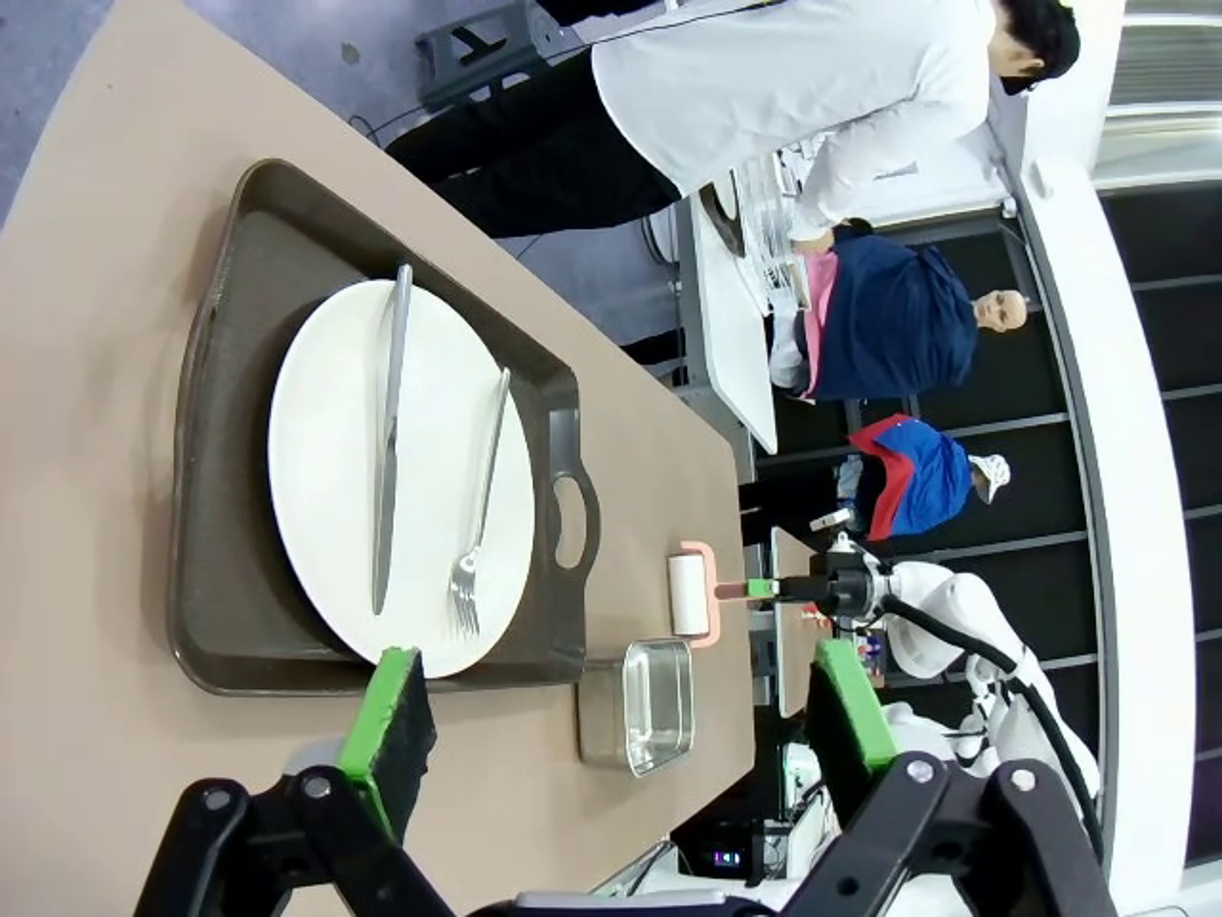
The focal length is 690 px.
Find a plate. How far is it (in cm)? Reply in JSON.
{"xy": [325, 453], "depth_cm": 36.8}
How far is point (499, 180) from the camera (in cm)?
121.2
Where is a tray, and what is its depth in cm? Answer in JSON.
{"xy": [249, 635], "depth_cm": 31.4}
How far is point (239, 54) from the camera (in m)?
0.334
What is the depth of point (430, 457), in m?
0.459
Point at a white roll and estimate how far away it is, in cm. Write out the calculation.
Location: (690, 587)
Edge pixels: (686, 554), (692, 634)
Size in pixels = sqrt((692 - 686)**2 + (634 - 554)**2) = 80 px
True size ~ 10.3 cm
Depth = focal length * true size / size in pixels = 690 * 10.3 / 80 = 88.8 cm
